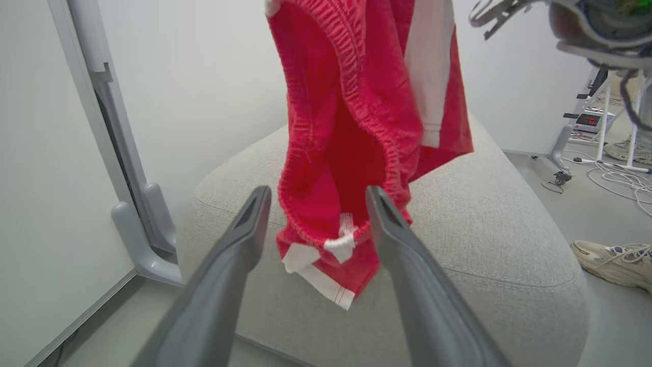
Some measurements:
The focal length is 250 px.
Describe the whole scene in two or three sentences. A red piece of fabric with white patches hangs in front of a large, rounded, light grey upholstered seat, with two dark gripper fingers reaching in from the bottom. Pale panels stand behind and to the left, and part of another mechanical device shows at the top right. Cables lie on the grey floor at the right, near a beige shoe.
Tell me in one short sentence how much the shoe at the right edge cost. I can't tell from the photo what the shoe cost.
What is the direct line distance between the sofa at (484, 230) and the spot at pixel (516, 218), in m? 0.055 m
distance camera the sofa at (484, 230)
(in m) 0.282 m
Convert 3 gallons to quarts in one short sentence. Three gallons is 12 quarts.
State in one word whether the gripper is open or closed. Open
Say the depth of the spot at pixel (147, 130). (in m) 0.546 m
